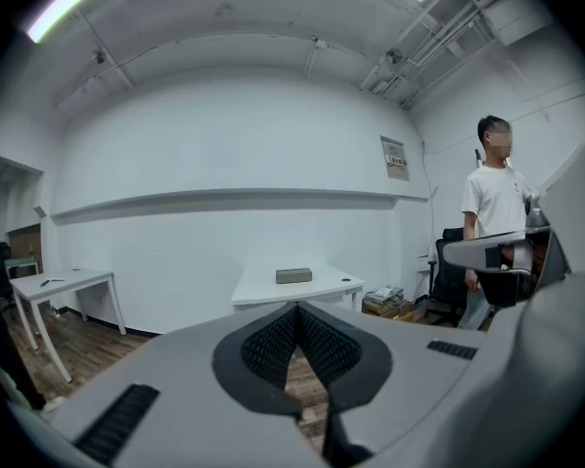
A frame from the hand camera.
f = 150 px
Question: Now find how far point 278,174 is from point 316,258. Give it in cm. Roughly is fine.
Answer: Approximately 89 centimetres

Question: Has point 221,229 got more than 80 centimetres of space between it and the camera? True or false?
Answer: True

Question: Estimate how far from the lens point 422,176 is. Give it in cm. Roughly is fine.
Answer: Approximately 166 centimetres

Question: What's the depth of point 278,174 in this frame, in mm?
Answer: Approximately 1237 millimetres

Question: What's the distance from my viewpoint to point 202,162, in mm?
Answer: Approximately 1099 millimetres

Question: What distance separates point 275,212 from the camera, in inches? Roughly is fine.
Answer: Approximately 55 inches

